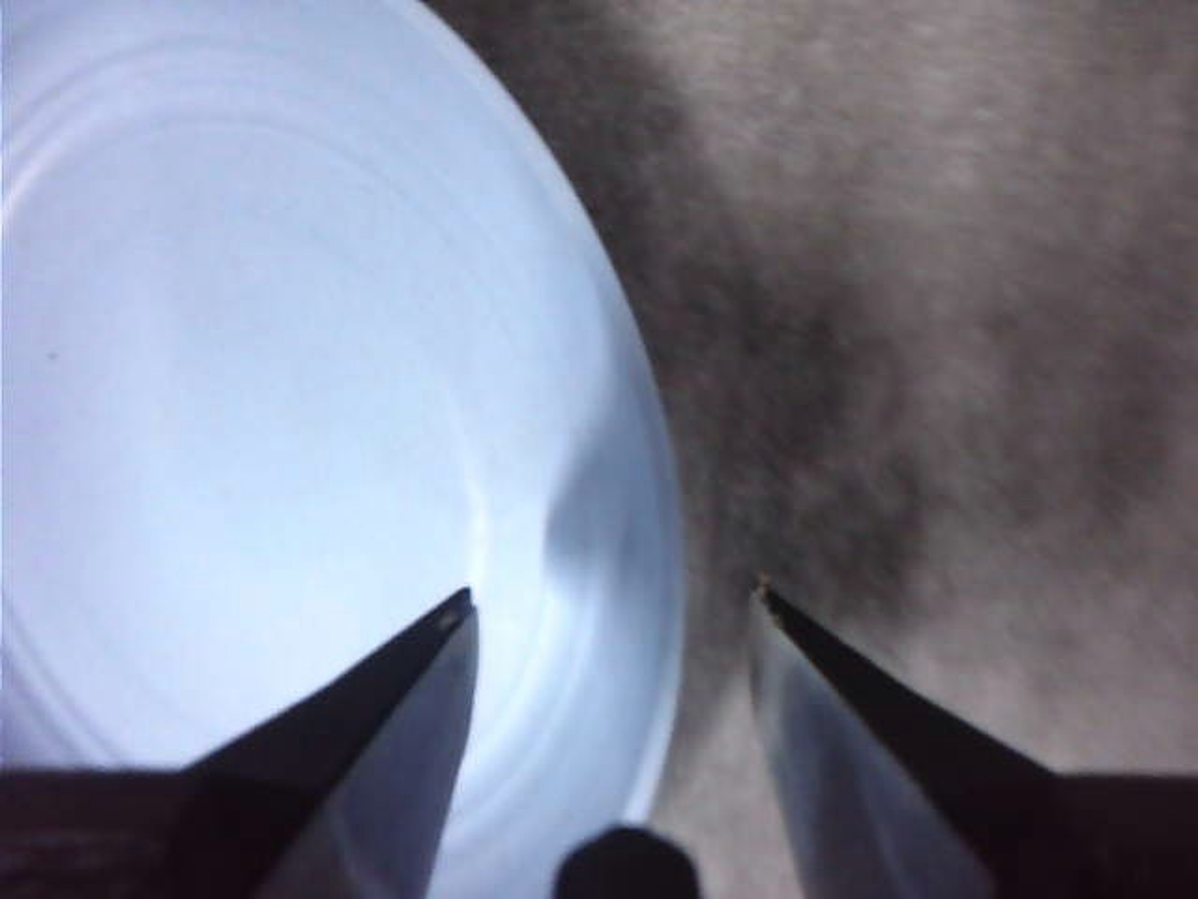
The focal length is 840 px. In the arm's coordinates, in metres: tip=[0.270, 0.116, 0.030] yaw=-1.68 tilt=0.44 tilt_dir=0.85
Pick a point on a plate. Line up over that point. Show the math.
Plate: at (330, 383)
Spot straight below the gripper: (657, 614)
Offset right in the picture ≈ -0.058 m
Offset up in the picture ≈ 0.037 m
Picture right, in the arm's axes = (cos(yaw), sin(yaw)) = (cos(-1.68), sin(-1.68)) = (-0.109, -0.994)
Picture up, in the arm's axes = (-sin(yaw), cos(yaw)) = (0.994, -0.109)
Move = offset right × picture right + offset up × picture up = -0.058 × (-0.109, -0.994) + 0.037 × (0.994, -0.109) = (0.043, 0.054) m
New position = tip + move = (0.270, 0.116) + (0.043, 0.054) = (0.313, 0.170) m
Distance to move = √(0.043² + 0.054²) = 0.069 m
Lined up before moving (within 0.02 m)? 0.069 ≥ 0.02, so no
